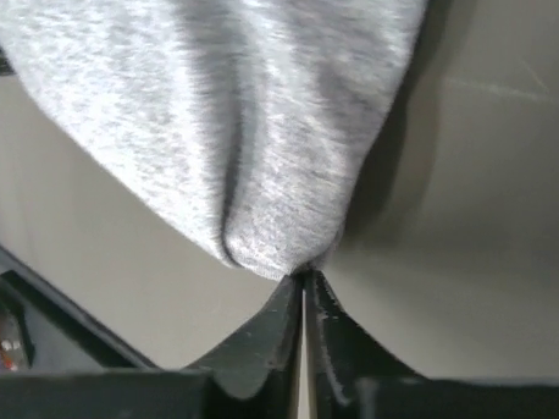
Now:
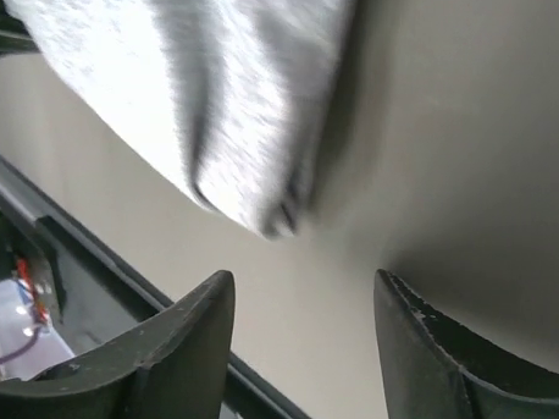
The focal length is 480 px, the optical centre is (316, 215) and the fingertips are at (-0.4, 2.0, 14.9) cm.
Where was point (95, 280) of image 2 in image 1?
[65, 334]
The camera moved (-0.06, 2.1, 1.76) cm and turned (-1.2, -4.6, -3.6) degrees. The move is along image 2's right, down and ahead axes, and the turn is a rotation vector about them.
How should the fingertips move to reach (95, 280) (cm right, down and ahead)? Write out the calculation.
In image 1: (65, 334)
Lens distortion: small
With the camera's turn undone = (65, 334) rotated by (1.2, 4.6, 3.6) degrees = (107, 305)
Shift in y = 305 - 280 = 25 px
Pixels from centre = 305 - 215 = 90 px
Depth = (focal length · move down - pixels from centre · move ahead) / shift = (480 · 2.1 - 90 · 1.76) / 25 = (1008 - 158.4) / 25 = 849.6 / 25 = 34.0 cm
Right of the camera = (x - centre x) · depth / focal length = (95 - 316) · 34.0 / 480 = -15.7 cm
Down from the camera = (y - centre y) · depth / focal length = (280 - 215) · 34.0 / 480 = 4.6 cm
From the fingertips = (right, down, depth) - fingertips = (-15.7, 4.6, 34.0) - (-0.4, 2.0, 14.9) = (-15.3, 2.6, 19.1) cm
Between the fingers? no
